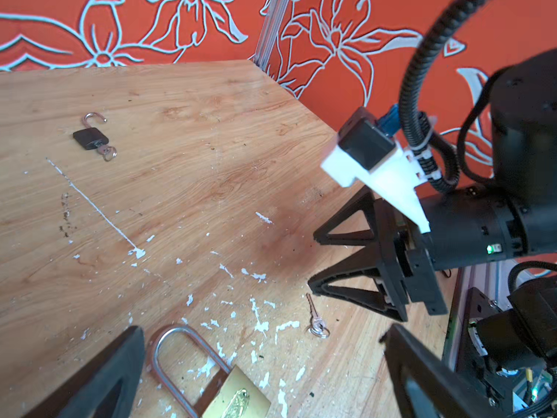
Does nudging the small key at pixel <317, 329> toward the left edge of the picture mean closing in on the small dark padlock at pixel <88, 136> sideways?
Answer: yes
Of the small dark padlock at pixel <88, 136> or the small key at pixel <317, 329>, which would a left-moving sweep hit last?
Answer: the small dark padlock
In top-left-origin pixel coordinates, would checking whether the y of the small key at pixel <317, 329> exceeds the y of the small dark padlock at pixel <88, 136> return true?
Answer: yes
